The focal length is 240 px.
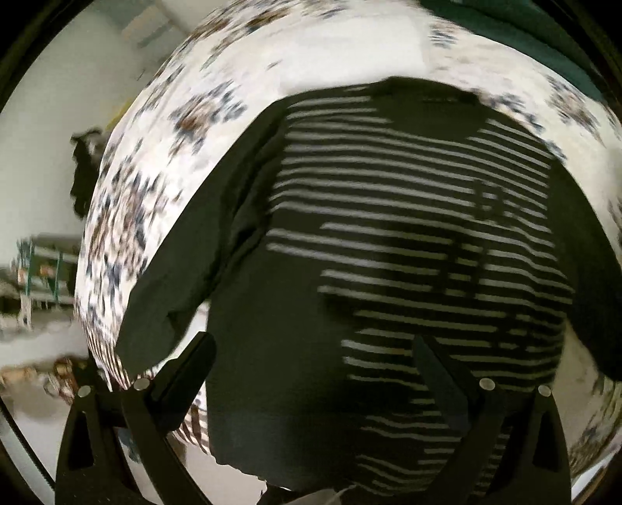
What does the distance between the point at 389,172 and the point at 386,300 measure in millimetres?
142

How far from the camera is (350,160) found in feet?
0.856

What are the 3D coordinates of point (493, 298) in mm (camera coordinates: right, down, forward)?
(195, 37, 194)

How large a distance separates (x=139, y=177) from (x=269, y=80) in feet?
1.117

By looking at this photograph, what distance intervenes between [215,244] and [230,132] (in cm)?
19.3

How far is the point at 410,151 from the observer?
24.0 centimetres

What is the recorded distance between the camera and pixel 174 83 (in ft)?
1.424

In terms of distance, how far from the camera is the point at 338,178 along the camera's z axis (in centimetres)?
26.3

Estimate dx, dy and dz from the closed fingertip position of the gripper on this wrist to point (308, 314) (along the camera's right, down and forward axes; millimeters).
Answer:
(-1, 20, 122)

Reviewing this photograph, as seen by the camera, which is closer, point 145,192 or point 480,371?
point 480,371

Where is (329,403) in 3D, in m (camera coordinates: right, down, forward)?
(0.023, 0.155, 0.231)

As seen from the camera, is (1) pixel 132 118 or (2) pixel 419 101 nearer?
(2) pixel 419 101

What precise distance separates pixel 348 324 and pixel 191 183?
0.317 meters

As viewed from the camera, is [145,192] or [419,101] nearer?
[419,101]

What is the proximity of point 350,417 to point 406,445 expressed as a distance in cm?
8.0

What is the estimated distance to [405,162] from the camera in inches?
9.47

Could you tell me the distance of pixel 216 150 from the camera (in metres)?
0.331

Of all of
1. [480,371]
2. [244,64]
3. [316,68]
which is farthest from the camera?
[244,64]

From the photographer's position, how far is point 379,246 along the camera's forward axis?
0.240 meters

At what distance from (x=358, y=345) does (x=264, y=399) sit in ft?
0.436

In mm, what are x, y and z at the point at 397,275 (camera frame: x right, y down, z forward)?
(91, 12, 231)

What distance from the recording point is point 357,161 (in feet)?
0.847

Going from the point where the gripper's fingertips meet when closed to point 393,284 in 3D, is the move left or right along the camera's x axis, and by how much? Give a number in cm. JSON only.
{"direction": "right", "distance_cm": 8.7}

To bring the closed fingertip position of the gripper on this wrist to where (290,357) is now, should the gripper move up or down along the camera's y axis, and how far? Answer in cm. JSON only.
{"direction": "down", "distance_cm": 7.0}

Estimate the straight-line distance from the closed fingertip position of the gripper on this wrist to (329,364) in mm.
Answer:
132

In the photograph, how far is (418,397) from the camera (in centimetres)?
20.5

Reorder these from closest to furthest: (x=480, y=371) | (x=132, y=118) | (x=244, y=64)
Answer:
(x=480, y=371) < (x=244, y=64) < (x=132, y=118)
